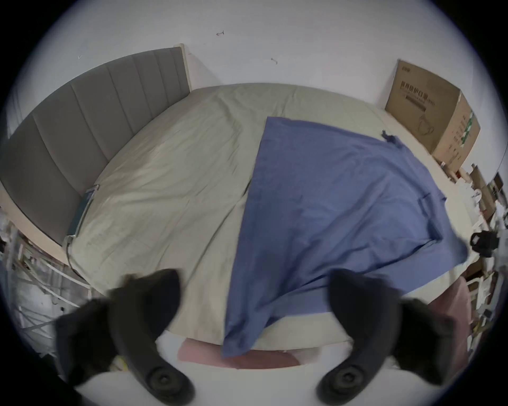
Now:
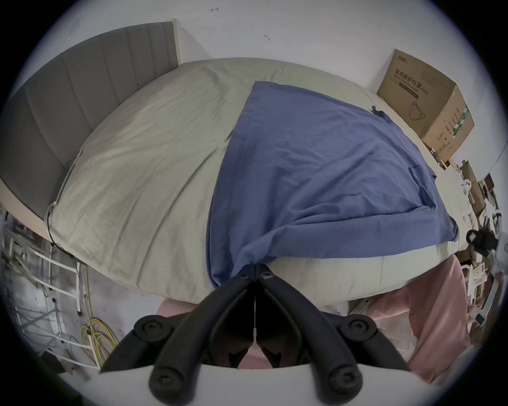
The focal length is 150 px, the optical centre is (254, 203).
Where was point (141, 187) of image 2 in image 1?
[165, 242]
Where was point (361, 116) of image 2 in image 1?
[372, 147]
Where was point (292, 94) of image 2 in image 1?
[304, 131]
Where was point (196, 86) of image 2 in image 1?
[209, 122]
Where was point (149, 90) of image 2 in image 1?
[163, 122]
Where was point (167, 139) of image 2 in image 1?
[185, 190]
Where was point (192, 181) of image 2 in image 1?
[214, 241]
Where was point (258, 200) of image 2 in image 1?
[274, 262]
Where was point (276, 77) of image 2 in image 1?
[287, 108]
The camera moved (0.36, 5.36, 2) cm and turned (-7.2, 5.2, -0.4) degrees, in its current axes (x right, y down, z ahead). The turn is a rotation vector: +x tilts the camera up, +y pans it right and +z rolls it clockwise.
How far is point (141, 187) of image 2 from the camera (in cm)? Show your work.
Match in image 1: (165, 242)
Lens distortion: too large to triangulate
Depth by eye ≈ 16.2 cm
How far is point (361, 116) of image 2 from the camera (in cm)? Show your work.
Match in image 1: (372, 147)
Lens distortion: too large to triangulate
Depth by eye ≈ 32.1 cm
